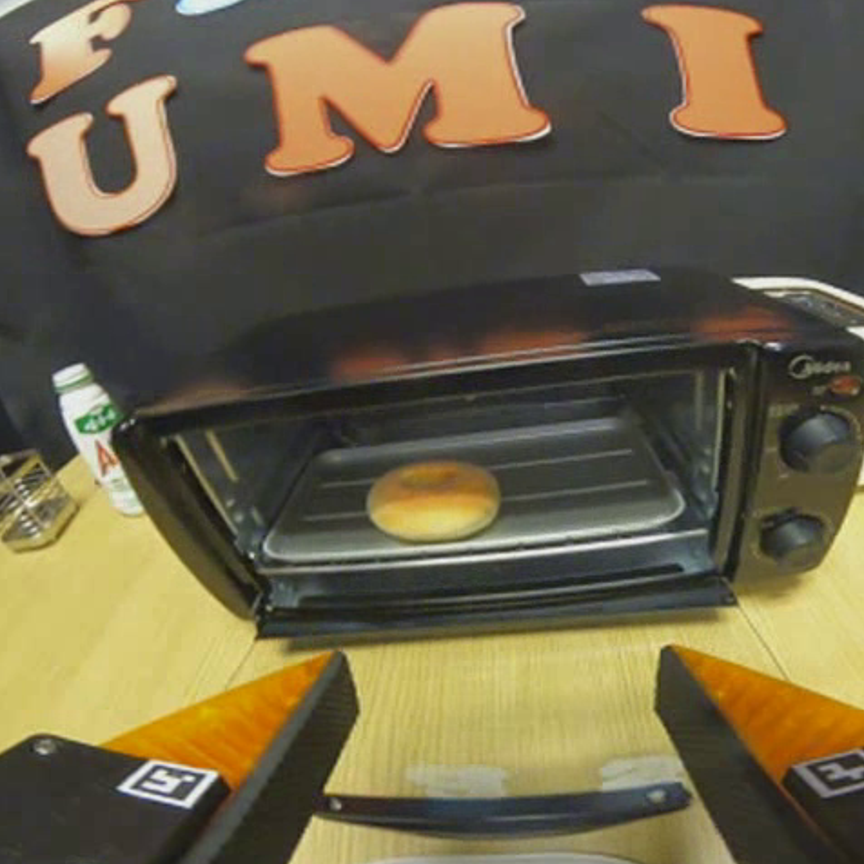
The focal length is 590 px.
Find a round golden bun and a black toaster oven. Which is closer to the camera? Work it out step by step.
Round golden bun: at (432, 500), depth ~ 33.5 cm
Black toaster oven: at (777, 380), depth ~ 23.6 cm
Depths: 23.6 < 33.5
Closer to the camera: black toaster oven
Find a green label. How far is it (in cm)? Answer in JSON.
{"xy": [95, 425], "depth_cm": 51.4}
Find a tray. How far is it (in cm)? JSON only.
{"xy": [596, 480], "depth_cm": 36.5}
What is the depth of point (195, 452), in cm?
29.0
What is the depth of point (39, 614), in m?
0.403
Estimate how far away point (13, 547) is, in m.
0.519
